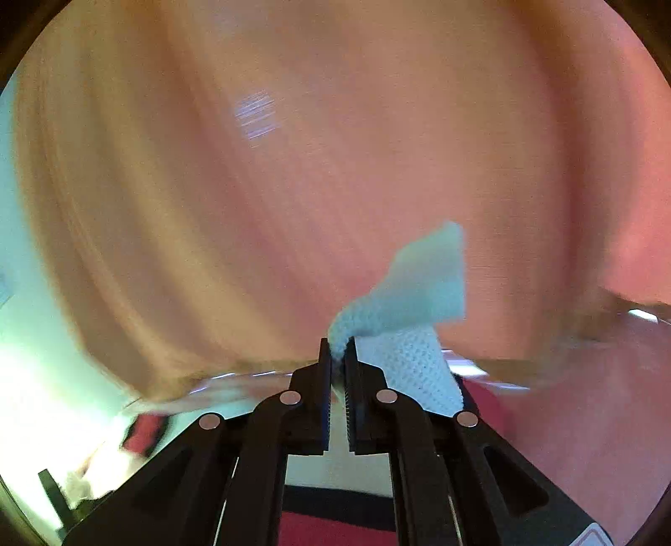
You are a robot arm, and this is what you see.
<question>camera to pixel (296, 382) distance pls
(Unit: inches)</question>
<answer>3.6</answer>
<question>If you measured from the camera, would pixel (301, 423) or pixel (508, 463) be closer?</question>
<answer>pixel (508, 463)</answer>
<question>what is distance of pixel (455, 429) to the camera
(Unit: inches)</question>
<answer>2.5</answer>
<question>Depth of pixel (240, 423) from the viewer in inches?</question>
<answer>2.8</answer>
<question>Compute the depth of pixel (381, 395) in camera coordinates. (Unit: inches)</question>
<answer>3.1</answer>
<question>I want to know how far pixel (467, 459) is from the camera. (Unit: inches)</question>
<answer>2.0</answer>
